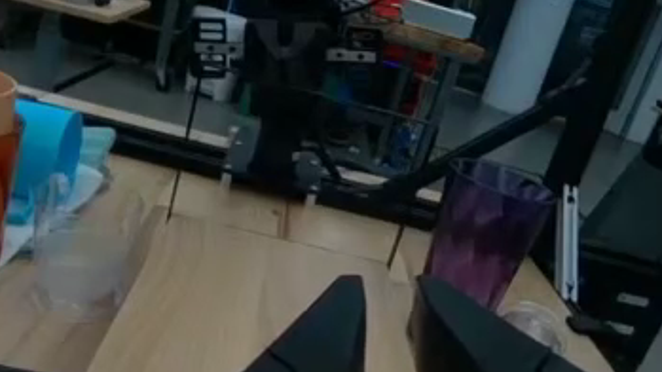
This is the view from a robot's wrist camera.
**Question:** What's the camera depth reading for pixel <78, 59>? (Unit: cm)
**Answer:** 444.6

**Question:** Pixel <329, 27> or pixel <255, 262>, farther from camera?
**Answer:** pixel <329, 27>

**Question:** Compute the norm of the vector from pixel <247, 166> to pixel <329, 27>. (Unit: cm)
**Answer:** 23.4

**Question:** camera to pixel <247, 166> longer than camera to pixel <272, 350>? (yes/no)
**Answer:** Yes.

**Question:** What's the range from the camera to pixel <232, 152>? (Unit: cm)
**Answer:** 78.1

